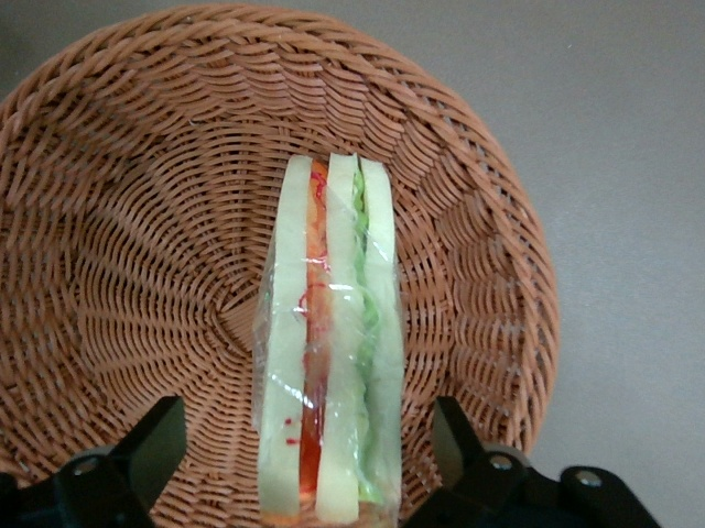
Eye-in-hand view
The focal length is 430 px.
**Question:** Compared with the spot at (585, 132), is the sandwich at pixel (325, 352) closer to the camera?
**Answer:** yes

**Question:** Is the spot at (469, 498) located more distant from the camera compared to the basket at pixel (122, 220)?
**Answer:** no

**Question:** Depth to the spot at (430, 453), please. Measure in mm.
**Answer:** Roughly 136 mm.

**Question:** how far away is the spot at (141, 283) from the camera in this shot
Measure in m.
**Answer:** Around 0.239 m.

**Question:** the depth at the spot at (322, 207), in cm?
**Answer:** Depth: 16.7 cm.

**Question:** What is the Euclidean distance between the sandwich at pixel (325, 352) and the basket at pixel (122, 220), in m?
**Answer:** About 0.162 m apart.

